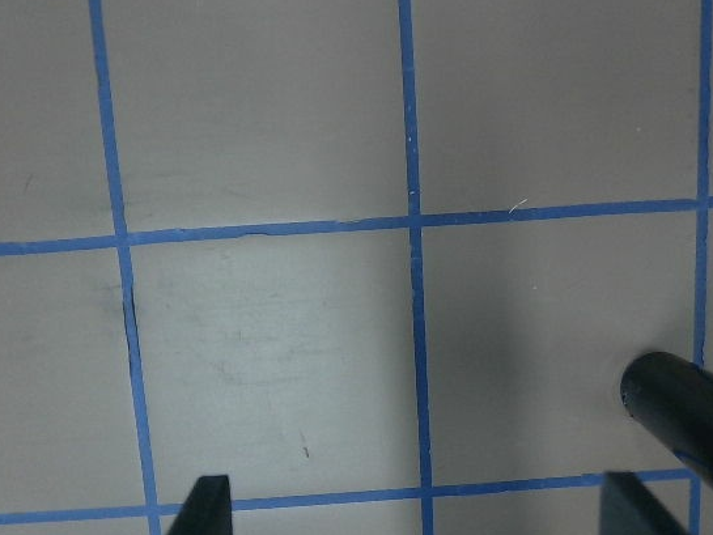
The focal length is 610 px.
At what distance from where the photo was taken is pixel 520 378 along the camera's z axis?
0.517 m

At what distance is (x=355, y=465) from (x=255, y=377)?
4.56 inches

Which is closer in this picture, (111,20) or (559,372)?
(111,20)

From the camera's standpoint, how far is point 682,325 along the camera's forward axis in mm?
512

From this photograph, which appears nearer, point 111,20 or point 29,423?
point 111,20

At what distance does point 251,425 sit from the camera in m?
0.520

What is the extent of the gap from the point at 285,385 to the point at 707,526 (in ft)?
1.316

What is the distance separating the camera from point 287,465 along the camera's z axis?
52.5cm

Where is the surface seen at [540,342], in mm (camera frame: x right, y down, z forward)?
(157, 64, 513)

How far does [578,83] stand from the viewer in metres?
0.482

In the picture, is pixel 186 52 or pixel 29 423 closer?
pixel 186 52

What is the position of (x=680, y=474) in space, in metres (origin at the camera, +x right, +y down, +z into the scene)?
(0.288, 0.184, 0.532)

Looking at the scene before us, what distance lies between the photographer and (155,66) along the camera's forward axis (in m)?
0.478

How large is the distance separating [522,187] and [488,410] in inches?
7.55

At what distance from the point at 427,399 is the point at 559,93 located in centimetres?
27.5

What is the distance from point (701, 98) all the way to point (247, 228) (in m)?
0.384

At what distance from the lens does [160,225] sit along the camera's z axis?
495 mm

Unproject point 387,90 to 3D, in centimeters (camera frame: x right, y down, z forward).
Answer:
(2.5, -14.1, 48.2)

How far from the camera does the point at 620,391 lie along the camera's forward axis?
0.517 m

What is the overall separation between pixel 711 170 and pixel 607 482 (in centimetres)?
44.2

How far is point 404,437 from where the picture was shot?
1.715 ft
